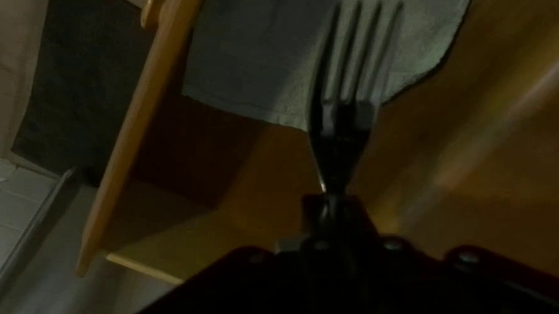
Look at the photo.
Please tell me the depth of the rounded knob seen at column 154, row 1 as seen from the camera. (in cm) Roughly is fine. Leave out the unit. 35
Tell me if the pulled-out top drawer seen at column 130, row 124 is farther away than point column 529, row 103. Yes.
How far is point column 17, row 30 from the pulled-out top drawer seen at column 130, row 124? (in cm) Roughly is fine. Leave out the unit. 98
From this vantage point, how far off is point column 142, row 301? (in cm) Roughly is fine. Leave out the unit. 114
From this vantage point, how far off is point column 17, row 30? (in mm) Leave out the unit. 1119
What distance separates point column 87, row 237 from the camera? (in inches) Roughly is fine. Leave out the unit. 17
